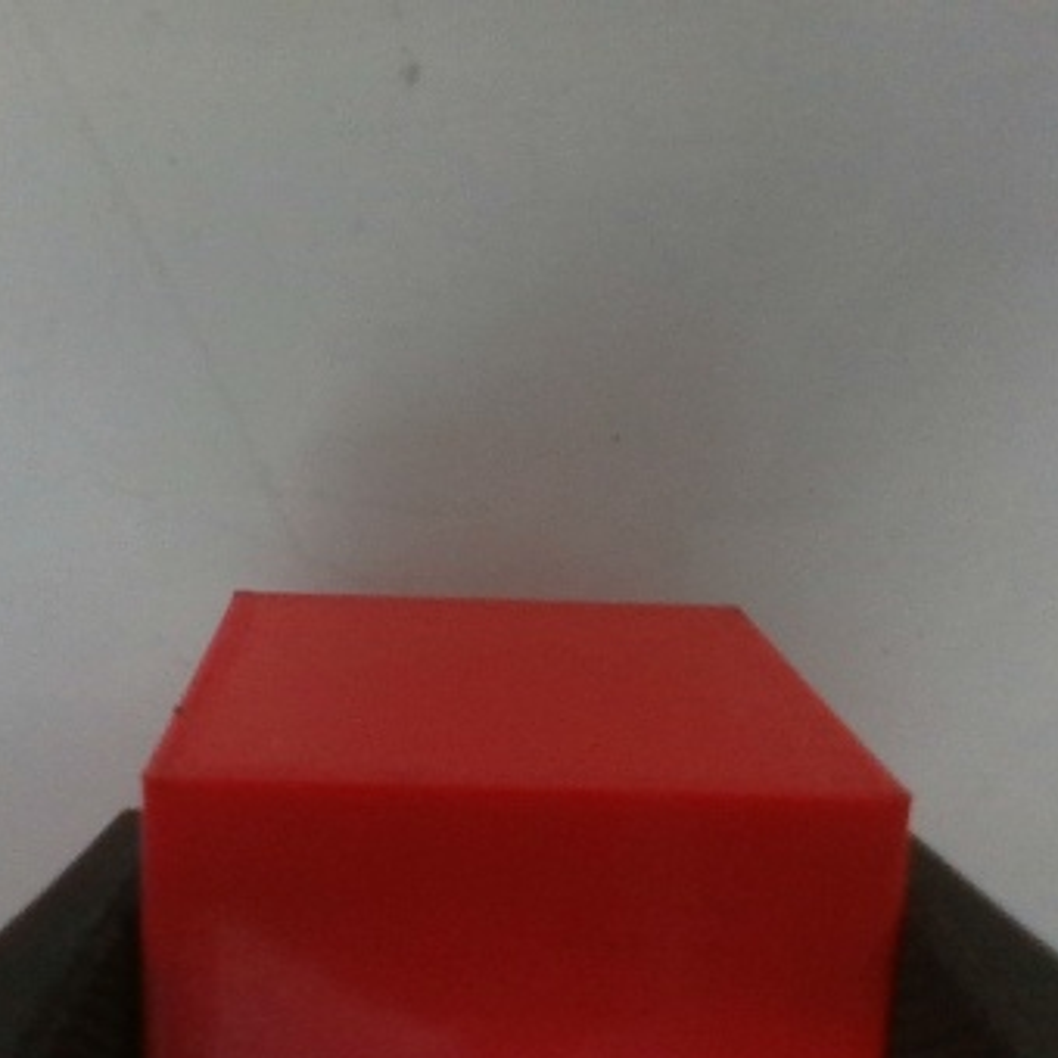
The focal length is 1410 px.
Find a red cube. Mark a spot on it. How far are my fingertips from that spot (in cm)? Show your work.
Where the fingertips would meet: pixel (489, 932), depth: about 11.9 cm
Red cube: pixel (524, 826), depth: about 9.4 cm
Forward = object depth - fingertip depth = 9.4 - 11.9 = -2.5 cm
Right of the fingertips: about 0.1 cm
Down from the fingertips: about -1.4 cm
Straight-line distance = sqrt(forward^2 + right^2 + down^2) = sqrt((-2.5)^2 + 0.1^2 + (-1.4)^2) = 2.9 cm
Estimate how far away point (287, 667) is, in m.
0.122
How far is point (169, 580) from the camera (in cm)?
15.2
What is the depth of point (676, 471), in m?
0.153
